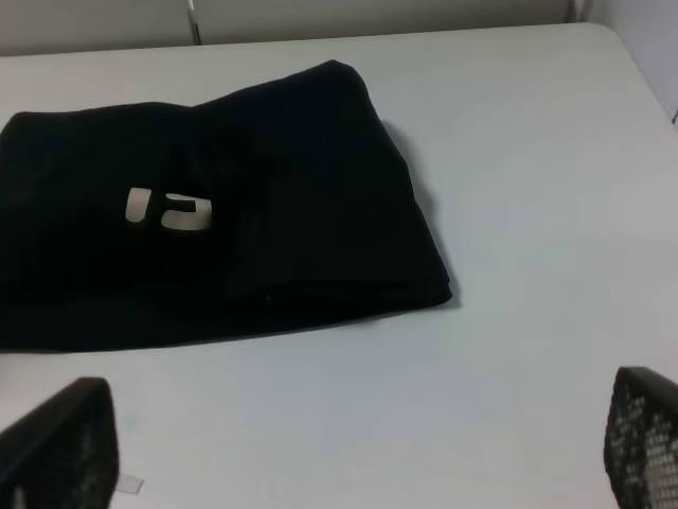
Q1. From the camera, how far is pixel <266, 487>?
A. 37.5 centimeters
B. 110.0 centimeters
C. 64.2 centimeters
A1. A. 37.5 centimeters

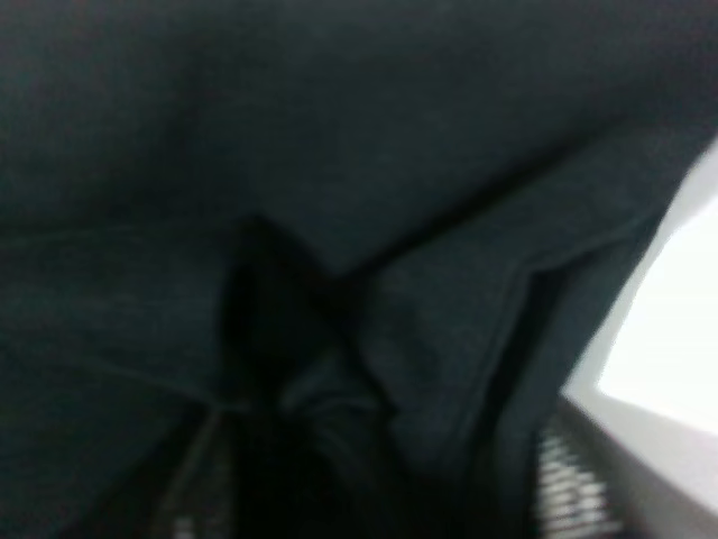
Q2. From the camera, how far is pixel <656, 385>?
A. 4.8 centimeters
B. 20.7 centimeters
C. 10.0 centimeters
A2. C. 10.0 centimeters

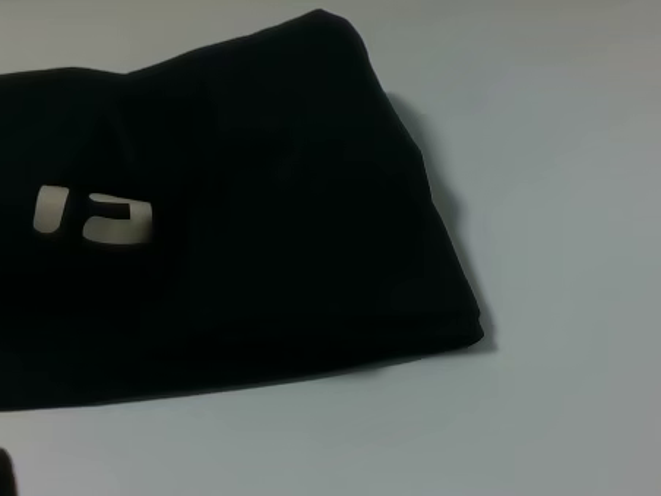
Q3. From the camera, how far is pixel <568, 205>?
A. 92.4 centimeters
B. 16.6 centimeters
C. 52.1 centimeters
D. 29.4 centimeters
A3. C. 52.1 centimeters

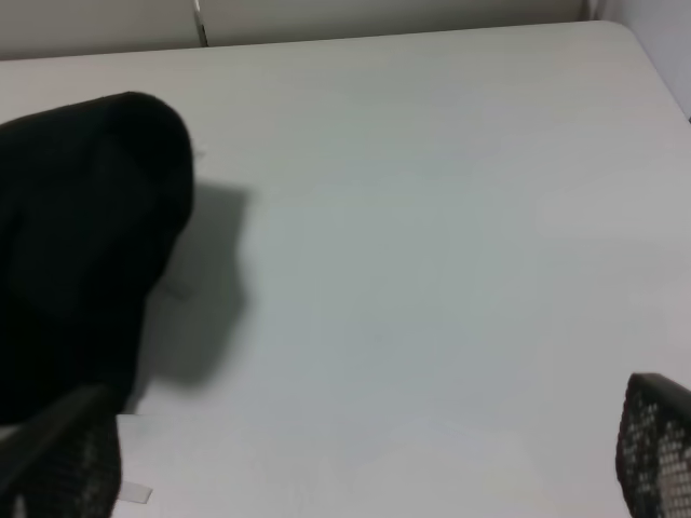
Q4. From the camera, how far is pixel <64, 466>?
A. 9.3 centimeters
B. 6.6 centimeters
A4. A. 9.3 centimeters

